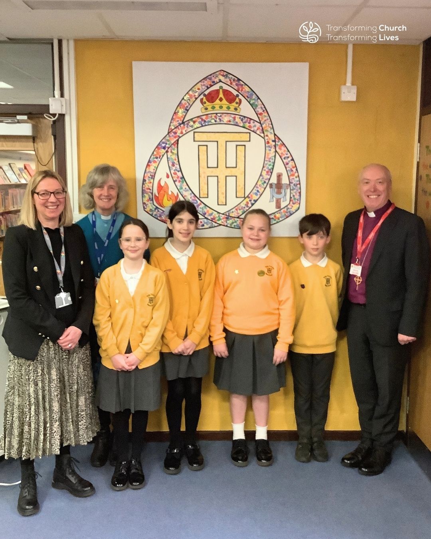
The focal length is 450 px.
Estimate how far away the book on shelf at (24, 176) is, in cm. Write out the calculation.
Edge pixels: (20, 167), (27, 183)
Physical size ~ 12.0 cm
Apparent size = sqrt((27 - 20)**2 + (183 - 167)**2) = 17 px
Depth = focal length * physical size / apparent size = 450 * 12.0 / 17 = 317.6 cm
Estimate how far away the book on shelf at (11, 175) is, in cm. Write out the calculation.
Edge pixels: (3, 165), (15, 183)
Physical size ~ 15.0 cm
Apparent size = sqrt((15 - 3)**2 + (183 - 165)**2) = 22 px
Depth = focal length * physical size / apparent size = 450 * 15.0 / 22 = 306.8 cm
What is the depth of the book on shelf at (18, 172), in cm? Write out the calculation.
Edge pixels: (10, 163), (25, 182)
Physical size ~ 17.0 cm
Apparent size = sqrt((25 - 10)**2 + (182 - 163)**2) = 24 px
Depth = focal length * physical size / apparent size = 450 * 17.0 / 24 = 318.8 cm
